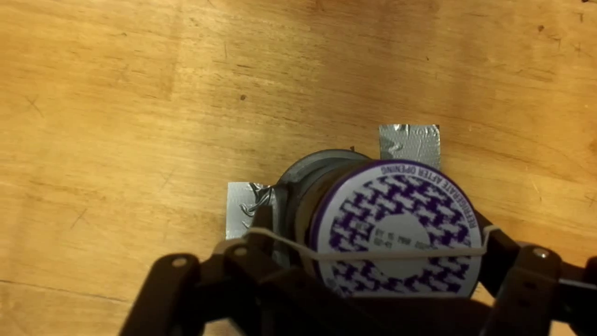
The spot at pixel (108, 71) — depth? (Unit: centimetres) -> around 25.6 cm
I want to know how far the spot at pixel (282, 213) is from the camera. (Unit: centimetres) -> around 25.5 cm
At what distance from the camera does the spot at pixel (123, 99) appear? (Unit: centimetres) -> around 25.6 cm
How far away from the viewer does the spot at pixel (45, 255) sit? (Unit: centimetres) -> around 24.7 cm
